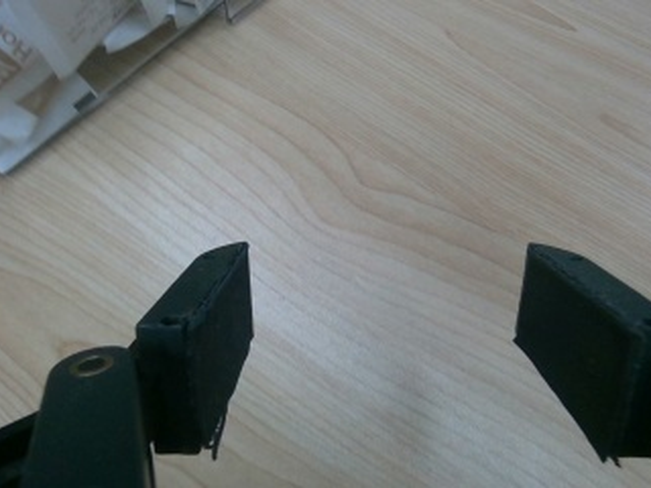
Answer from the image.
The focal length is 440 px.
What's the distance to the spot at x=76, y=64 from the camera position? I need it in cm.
18.0
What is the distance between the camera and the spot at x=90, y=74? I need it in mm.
193
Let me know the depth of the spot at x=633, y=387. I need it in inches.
2.6
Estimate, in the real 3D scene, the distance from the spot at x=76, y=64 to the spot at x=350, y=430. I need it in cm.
17.5
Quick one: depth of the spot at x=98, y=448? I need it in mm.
52
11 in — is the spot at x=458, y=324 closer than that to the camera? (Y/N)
Y.
